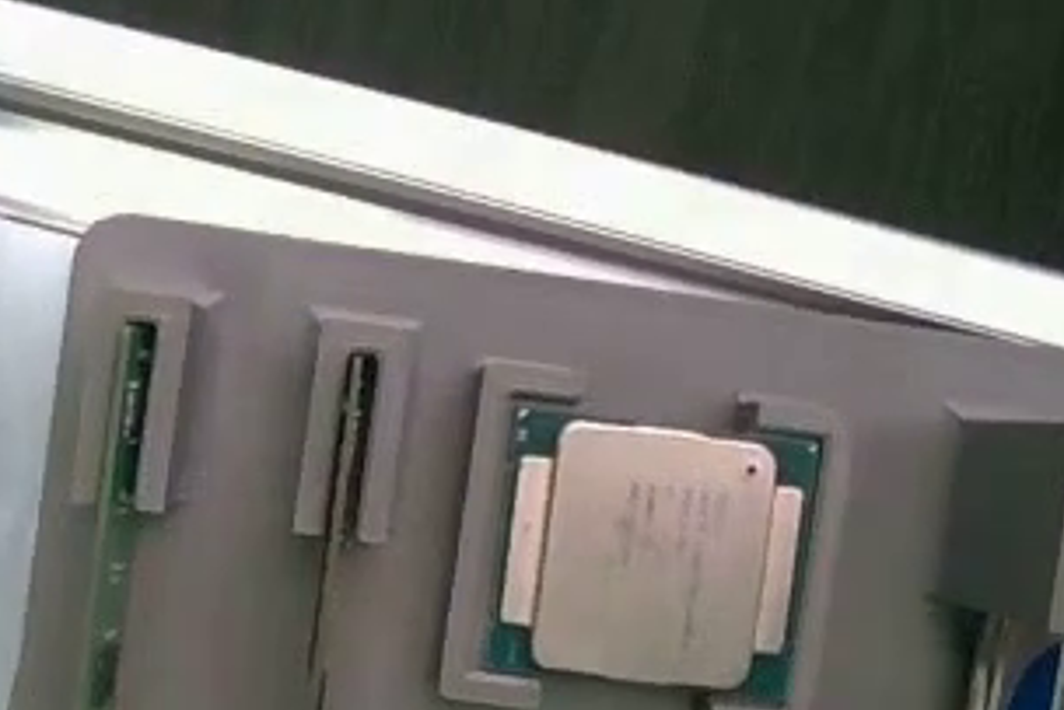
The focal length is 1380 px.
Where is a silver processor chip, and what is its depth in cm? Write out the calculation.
Location: (652, 557)
Opposite edges: (637, 679), (669, 433)
Size in pixels = √((669 - 637)² + (679 - 433)²) = 248 px
Actual size ≈ 4.2 cm
Depth = focal length · actual size / size in pixels = 1380 · 4.2 / 248 = 23.4 cm
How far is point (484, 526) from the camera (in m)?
0.235
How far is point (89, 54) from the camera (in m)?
0.249
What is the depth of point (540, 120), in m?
1.096
